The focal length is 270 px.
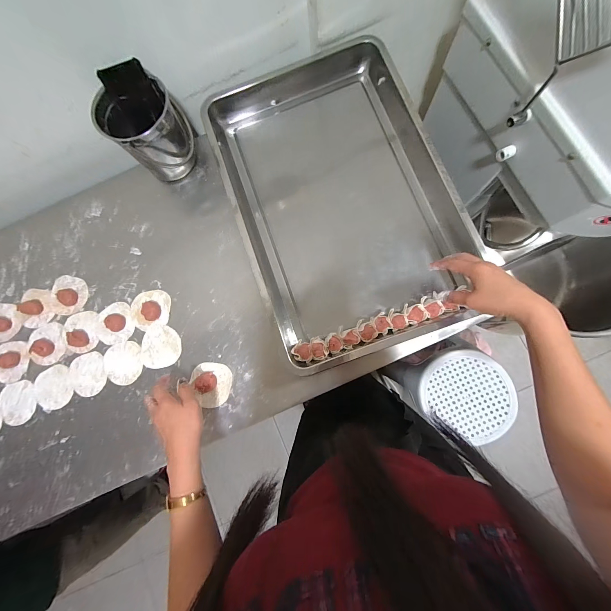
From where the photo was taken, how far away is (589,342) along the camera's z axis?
1167 mm

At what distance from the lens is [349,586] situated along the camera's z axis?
15.2 centimetres

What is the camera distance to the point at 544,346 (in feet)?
0.997

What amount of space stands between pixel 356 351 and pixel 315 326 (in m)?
0.093

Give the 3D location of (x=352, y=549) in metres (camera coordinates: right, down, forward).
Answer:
(0.030, 0.153, 0.167)

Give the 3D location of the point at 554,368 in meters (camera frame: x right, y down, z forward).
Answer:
(0.278, 0.070, 0.297)

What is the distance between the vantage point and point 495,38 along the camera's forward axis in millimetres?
486

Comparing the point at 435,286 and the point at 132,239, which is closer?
the point at 435,286

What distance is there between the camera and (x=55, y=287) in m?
0.559

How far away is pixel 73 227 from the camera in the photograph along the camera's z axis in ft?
1.883

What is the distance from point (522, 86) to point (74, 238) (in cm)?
92.2

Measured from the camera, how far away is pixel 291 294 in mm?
521

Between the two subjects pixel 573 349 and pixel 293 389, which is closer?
pixel 573 349

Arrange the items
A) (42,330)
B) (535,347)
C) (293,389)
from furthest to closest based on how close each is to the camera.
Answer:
(42,330)
(293,389)
(535,347)

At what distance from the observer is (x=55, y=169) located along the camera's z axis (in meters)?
0.634

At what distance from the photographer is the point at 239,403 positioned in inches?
19.56

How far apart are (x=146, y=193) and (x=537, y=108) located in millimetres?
764

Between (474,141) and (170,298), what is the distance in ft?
2.556

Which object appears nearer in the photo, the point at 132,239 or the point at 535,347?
the point at 535,347

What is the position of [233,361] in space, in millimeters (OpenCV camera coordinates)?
(-138, 107, 510)

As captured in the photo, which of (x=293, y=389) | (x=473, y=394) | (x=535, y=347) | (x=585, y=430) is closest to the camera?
(x=585, y=430)

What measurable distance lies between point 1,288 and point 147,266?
0.329 meters

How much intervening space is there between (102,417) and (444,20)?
112.4 centimetres
